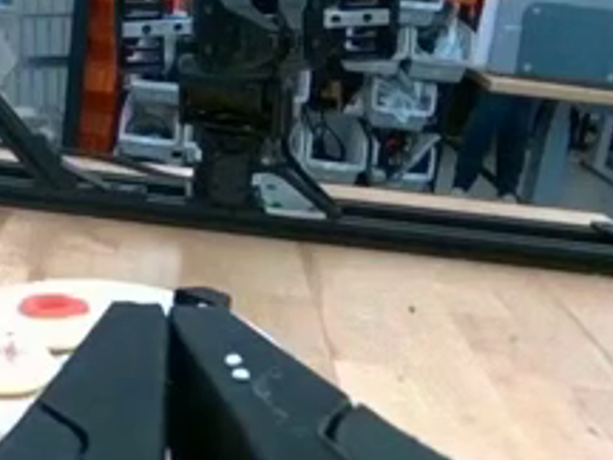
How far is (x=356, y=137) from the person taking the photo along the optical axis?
7.603ft

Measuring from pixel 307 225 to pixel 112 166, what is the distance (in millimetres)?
188

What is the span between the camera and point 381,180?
2283 millimetres

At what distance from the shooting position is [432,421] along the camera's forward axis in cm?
52.9

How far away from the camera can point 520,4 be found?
2.30m

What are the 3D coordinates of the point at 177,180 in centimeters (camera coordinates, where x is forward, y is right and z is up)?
(80.1, -11.3, 4.3)

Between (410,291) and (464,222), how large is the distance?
0.507ft

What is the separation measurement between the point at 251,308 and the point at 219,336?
0.54 metres

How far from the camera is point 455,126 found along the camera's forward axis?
2341 mm

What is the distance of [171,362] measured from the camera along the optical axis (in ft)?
0.28

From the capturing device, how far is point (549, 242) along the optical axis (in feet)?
2.68

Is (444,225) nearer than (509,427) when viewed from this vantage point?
No

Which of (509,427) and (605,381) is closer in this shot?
(509,427)

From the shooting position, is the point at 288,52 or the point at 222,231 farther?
the point at 222,231

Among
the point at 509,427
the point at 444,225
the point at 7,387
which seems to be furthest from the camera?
the point at 444,225

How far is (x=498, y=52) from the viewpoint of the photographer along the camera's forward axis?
2.33 meters

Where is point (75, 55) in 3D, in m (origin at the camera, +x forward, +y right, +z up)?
(2.454, -0.632, 0.482)

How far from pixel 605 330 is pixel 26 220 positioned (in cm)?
42.4

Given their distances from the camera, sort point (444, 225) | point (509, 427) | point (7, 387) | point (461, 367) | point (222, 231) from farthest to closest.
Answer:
1. point (444, 225)
2. point (222, 231)
3. point (461, 367)
4. point (509, 427)
5. point (7, 387)

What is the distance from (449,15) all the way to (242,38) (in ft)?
5.92

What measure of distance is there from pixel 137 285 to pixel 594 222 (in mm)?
457

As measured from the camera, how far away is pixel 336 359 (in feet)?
1.89

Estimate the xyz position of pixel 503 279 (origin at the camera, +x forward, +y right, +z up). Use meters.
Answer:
(0.756, 0.142, -0.036)
